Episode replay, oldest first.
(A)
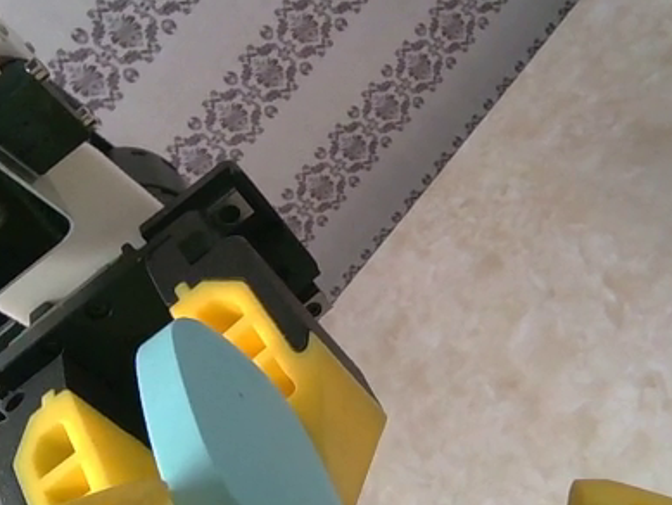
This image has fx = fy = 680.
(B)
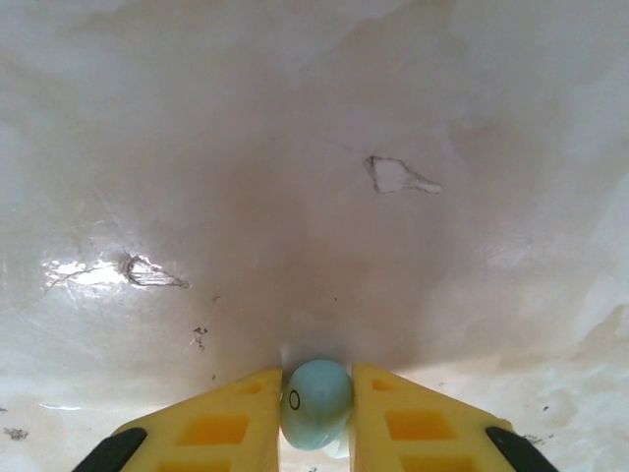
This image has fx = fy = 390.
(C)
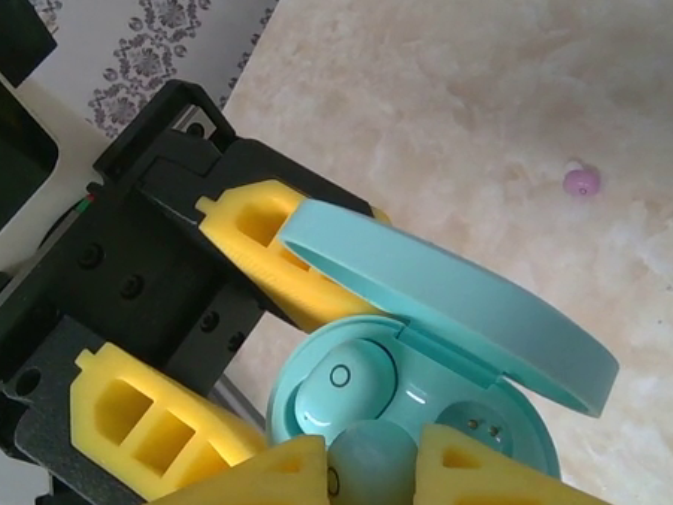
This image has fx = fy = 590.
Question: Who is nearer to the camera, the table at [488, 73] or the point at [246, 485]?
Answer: point at [246, 485]

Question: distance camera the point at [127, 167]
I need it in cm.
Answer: 15.4

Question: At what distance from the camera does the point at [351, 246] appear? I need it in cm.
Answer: 8.6

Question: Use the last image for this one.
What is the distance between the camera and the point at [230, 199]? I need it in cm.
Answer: 13.5

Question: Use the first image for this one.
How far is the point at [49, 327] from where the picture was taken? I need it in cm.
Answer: 18.4

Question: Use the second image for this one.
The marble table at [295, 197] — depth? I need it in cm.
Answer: 7.4

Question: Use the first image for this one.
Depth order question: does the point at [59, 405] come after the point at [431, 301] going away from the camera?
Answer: nope

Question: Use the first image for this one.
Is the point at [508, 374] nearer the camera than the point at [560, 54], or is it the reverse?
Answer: point at [508, 374]

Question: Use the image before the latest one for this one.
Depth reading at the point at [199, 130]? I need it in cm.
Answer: 6.7

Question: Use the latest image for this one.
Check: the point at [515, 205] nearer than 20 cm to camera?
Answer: nope

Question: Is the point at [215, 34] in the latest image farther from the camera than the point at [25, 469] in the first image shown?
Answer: yep

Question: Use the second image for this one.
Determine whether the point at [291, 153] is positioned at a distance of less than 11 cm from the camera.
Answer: yep

